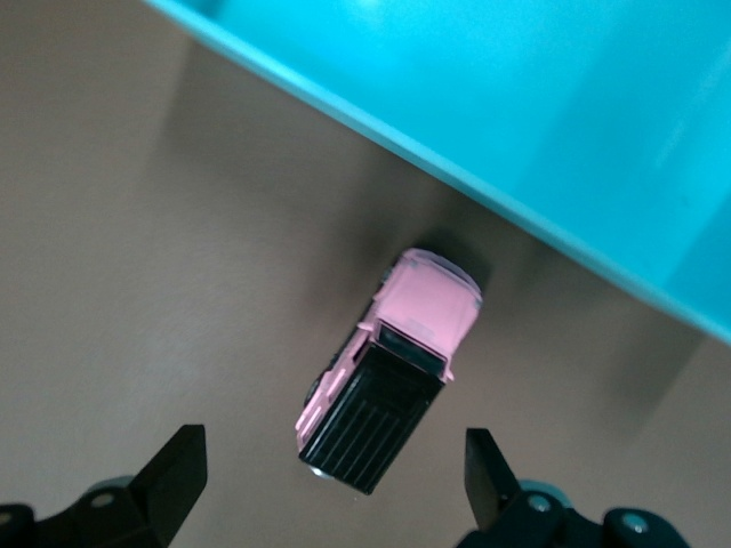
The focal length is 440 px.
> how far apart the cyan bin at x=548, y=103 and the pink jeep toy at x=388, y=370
About 15.0 cm
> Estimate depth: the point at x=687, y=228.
About 22.0 cm
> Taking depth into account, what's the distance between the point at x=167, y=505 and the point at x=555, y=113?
About 22.4 cm
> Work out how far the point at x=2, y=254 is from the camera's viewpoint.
About 21.4 cm
